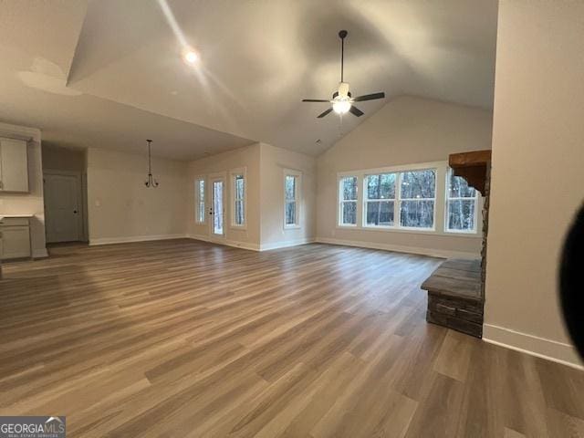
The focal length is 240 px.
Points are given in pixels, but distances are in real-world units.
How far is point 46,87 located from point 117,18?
1704mm

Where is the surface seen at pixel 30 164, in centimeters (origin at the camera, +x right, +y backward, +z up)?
(-512, -462, 106)

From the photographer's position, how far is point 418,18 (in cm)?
272

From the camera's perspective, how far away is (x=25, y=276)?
341cm

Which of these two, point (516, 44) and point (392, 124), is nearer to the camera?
point (516, 44)

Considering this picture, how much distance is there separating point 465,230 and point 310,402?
5.05 metres

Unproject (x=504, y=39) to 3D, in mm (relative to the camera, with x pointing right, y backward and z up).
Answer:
(1545, -1717, 1305)

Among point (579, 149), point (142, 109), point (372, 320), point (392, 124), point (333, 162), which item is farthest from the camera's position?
point (333, 162)

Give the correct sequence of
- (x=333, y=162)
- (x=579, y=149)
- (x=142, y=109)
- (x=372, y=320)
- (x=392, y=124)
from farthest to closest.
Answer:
(x=333, y=162)
(x=392, y=124)
(x=142, y=109)
(x=372, y=320)
(x=579, y=149)

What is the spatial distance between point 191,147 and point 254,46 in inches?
142

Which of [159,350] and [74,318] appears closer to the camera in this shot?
[159,350]

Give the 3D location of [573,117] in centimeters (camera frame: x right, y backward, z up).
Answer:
(180, -151, 65)

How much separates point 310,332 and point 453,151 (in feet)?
16.1

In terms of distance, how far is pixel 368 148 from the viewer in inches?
238

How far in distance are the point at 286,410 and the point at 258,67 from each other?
13.5 ft

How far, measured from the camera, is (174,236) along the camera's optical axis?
785cm

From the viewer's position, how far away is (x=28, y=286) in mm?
2945

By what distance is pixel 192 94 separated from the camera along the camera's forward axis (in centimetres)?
384

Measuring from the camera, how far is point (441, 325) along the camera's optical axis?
6.66 ft

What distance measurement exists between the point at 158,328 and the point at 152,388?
0.74 meters

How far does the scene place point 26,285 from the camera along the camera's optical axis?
9.89 ft

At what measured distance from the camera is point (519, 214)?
1.69 m

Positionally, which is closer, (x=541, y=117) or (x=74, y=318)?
(x=541, y=117)
